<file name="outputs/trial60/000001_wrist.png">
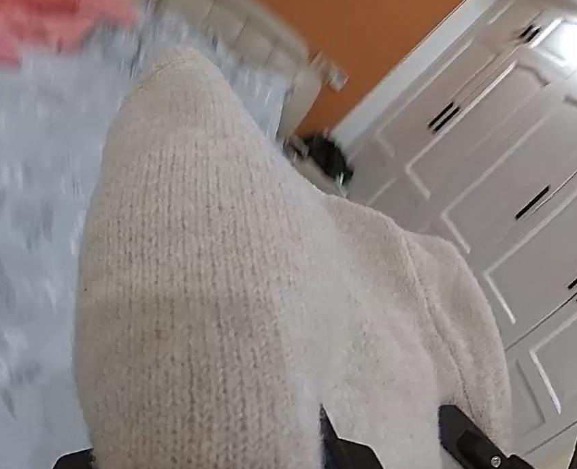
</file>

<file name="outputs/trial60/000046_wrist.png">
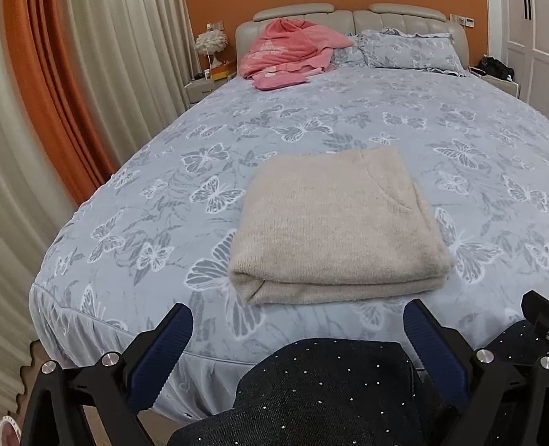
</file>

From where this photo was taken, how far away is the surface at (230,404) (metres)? 0.28 metres
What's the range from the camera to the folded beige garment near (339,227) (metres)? 0.26 metres
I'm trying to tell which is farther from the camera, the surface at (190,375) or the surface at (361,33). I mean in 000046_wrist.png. the surface at (361,33)
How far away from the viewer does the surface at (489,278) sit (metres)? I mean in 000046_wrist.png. 0.23 metres
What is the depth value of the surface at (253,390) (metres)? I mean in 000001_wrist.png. 0.08 metres
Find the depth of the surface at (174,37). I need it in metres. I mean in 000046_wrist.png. 1.68 metres
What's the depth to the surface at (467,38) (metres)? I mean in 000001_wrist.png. 2.31 metres
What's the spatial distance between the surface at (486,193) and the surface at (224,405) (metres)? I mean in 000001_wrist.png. 2.06 metres
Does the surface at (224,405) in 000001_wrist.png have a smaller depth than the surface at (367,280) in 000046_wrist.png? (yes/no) yes
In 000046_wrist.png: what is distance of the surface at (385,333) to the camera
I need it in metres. 0.23 metres
